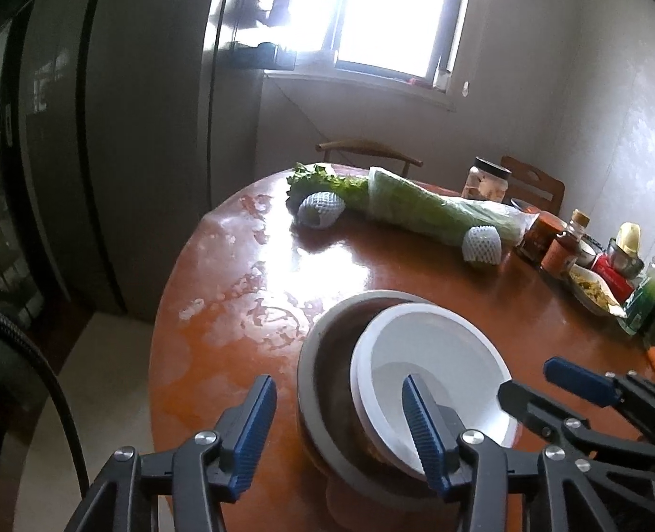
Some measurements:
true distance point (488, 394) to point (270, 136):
140 cm
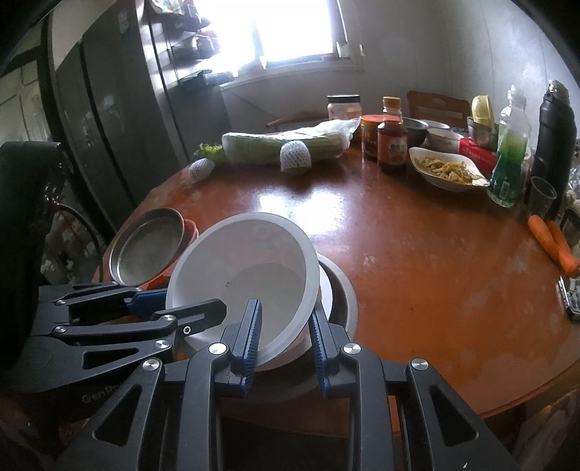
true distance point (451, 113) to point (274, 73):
110 cm
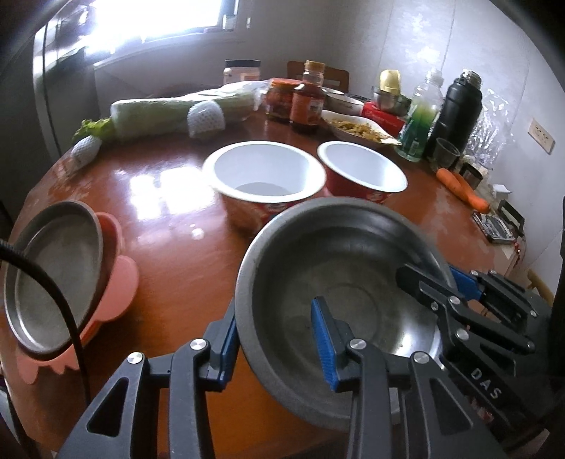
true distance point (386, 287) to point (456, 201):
35 cm
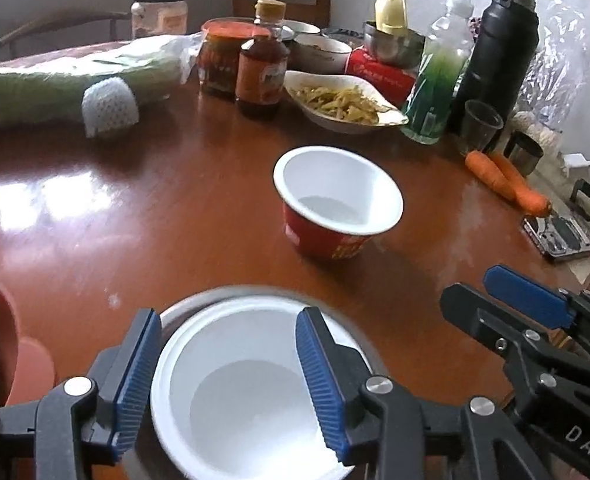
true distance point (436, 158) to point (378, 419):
47 cm
